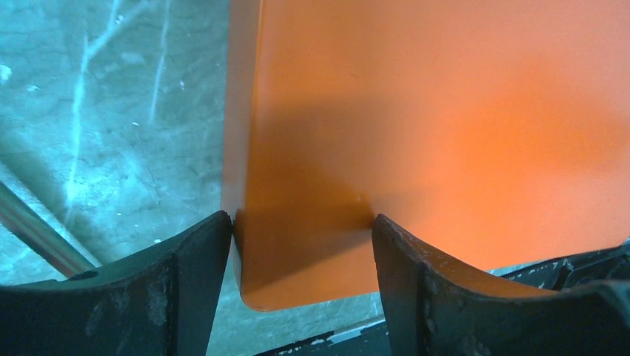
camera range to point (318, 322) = 0.260 meters.
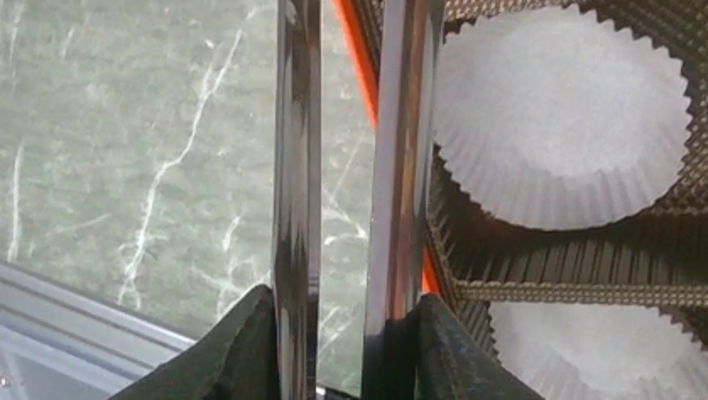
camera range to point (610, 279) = 0.239 meters.
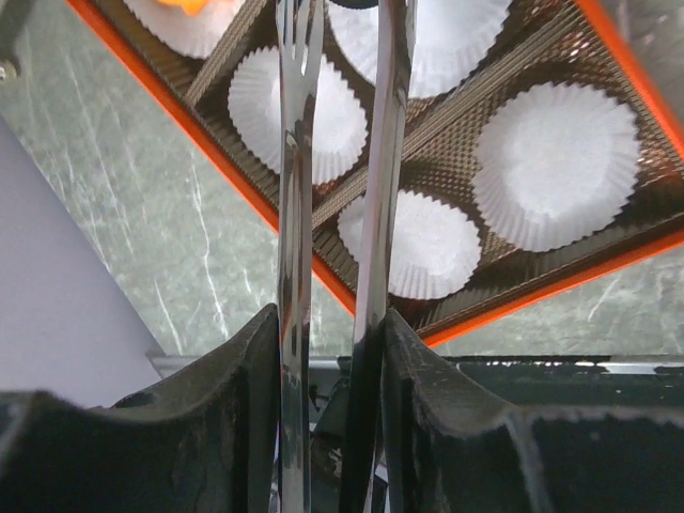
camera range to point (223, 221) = 0.395 meters.
